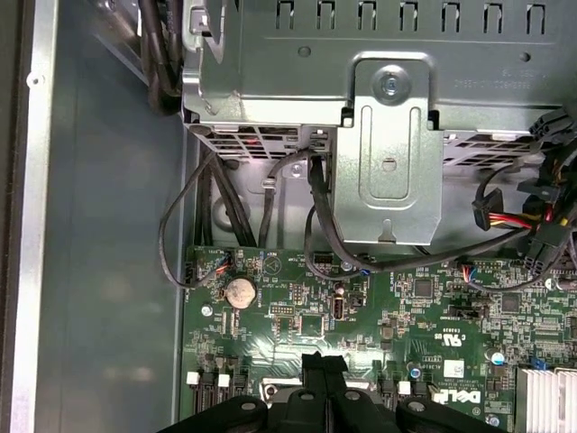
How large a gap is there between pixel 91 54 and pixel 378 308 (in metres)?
0.210

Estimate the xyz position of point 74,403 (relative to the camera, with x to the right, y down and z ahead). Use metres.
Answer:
(-0.080, 0.068, 0.132)

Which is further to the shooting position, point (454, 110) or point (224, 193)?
point (224, 193)

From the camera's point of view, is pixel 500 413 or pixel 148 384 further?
pixel 500 413

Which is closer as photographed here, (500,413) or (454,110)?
(454,110)

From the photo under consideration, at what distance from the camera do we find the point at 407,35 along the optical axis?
6.35 inches

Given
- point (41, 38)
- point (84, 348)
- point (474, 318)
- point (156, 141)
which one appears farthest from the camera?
point (474, 318)

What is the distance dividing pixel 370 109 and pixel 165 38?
3.65 inches

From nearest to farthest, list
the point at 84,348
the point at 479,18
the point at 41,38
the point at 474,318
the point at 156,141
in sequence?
the point at 41,38 → the point at 84,348 → the point at 479,18 → the point at 156,141 → the point at 474,318

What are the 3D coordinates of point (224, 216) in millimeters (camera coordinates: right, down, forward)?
(-47, -4, 261)

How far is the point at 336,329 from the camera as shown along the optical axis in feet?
0.790

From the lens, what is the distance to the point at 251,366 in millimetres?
243

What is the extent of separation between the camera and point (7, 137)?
0.097m

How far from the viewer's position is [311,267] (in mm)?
241

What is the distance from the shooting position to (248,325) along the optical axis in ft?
0.799

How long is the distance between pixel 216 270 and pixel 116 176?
89mm

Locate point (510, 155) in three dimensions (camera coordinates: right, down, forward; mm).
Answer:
(131, -39, 209)

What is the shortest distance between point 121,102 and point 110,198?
44mm

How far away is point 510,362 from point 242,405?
21.4 centimetres

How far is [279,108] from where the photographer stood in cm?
16.6

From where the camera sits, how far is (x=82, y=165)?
0.432 ft

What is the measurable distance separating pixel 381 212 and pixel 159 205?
125 mm

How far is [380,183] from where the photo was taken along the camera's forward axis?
161 mm
